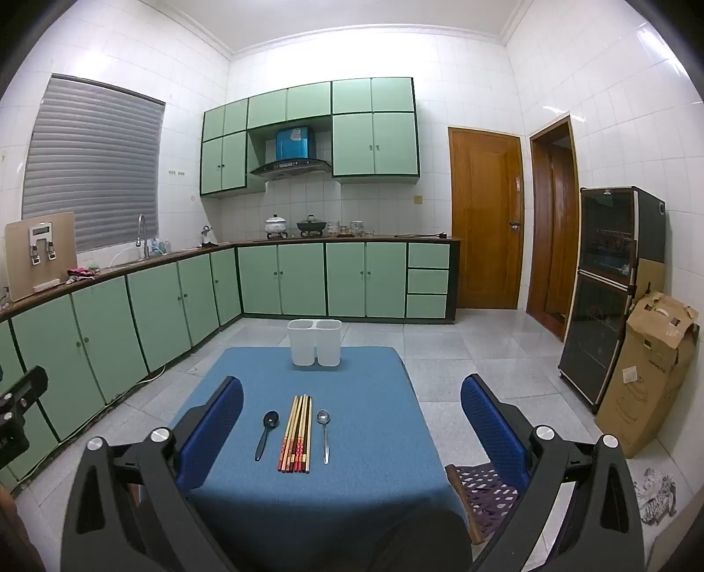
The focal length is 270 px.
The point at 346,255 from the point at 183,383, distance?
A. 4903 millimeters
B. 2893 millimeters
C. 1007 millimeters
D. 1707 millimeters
D.
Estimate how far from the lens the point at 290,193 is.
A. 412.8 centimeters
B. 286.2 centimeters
B.
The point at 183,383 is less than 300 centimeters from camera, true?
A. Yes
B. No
A.
